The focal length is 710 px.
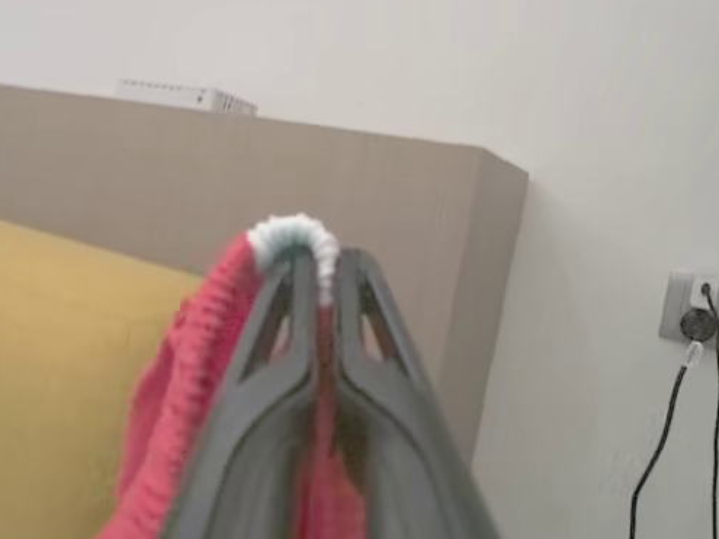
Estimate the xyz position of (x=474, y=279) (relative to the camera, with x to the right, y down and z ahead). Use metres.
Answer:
(0.142, 0.012, 0.893)

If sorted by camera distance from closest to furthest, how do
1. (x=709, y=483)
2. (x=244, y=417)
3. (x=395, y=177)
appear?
(x=244, y=417) → (x=395, y=177) → (x=709, y=483)

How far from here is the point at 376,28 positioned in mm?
1168

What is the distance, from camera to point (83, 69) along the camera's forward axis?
143.2 centimetres

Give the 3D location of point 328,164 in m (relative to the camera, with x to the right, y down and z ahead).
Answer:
(-0.038, -0.133, 0.893)

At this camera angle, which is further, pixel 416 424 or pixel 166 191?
pixel 166 191

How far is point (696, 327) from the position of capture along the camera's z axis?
0.943m

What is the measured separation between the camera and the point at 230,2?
1289 millimetres

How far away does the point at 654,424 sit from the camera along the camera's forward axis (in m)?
0.995

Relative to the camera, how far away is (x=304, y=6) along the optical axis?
122.5cm

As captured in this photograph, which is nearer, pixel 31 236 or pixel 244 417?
pixel 244 417

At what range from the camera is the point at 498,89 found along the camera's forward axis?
1.087 metres

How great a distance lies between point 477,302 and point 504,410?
22.6 centimetres

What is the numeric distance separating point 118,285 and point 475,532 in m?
0.714

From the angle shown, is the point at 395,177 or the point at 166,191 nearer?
the point at 395,177

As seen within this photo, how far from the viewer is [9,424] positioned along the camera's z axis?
2.197 feet

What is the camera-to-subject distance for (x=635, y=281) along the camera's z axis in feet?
3.306

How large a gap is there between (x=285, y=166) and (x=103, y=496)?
1.512 ft

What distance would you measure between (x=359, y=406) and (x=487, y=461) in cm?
104.4

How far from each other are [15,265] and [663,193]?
83.8 cm

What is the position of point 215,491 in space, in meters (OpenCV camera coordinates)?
(-0.013, 0.020, 0.066)

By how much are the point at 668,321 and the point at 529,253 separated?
208mm

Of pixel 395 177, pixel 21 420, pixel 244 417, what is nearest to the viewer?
pixel 244 417
